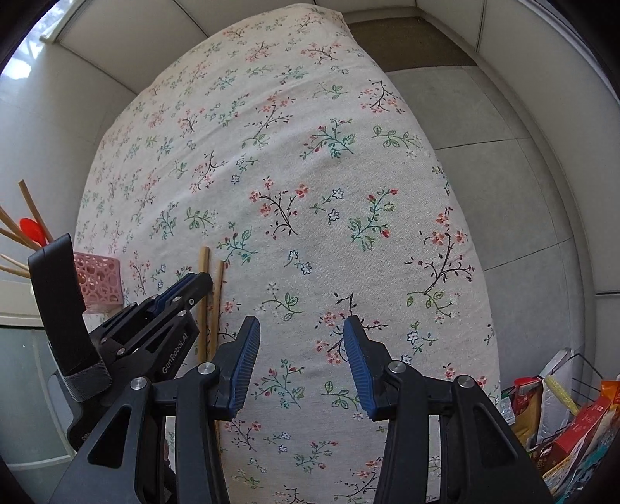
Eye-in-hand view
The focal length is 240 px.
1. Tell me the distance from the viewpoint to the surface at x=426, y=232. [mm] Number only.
161
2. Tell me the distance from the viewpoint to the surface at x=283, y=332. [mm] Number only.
188
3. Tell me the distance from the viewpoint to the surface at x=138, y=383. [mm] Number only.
63
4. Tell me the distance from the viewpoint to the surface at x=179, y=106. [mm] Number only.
282
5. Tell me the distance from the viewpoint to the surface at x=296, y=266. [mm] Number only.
191
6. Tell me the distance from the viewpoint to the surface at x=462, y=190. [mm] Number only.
433
